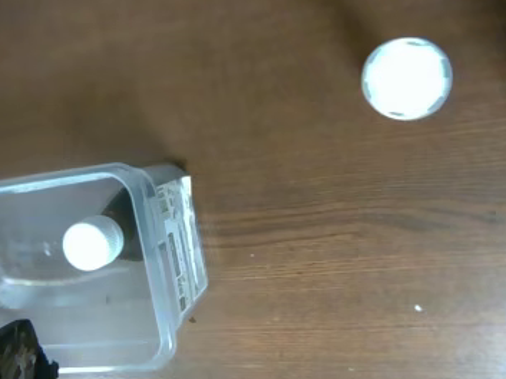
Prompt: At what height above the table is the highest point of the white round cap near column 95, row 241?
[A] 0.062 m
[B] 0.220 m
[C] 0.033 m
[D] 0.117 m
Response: D

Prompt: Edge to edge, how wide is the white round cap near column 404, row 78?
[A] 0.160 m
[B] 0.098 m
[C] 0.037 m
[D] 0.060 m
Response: C

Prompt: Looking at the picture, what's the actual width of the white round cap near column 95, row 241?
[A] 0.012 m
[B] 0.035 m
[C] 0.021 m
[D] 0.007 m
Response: B

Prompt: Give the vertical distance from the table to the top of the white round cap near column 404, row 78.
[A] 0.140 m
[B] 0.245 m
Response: A

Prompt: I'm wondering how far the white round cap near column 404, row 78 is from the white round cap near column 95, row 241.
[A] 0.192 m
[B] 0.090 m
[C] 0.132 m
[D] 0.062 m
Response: A

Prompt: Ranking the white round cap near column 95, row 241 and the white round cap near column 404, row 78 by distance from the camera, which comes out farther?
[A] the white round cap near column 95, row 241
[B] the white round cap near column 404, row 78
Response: A

